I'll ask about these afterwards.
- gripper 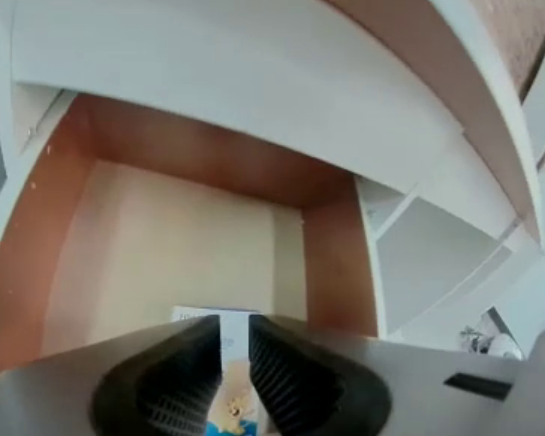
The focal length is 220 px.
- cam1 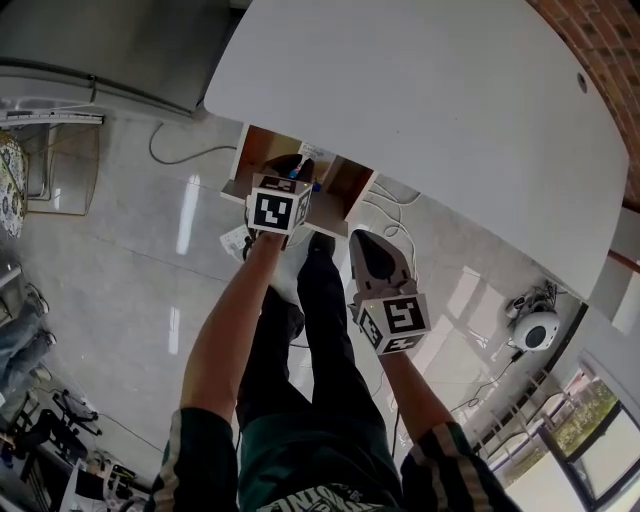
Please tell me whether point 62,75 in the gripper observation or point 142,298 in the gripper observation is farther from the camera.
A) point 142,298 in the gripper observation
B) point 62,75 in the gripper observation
A
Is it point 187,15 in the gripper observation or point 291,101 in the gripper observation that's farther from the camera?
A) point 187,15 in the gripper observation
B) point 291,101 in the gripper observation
B
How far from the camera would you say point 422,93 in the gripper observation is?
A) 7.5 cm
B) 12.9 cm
B
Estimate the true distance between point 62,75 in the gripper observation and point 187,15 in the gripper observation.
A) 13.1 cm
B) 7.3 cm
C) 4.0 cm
B
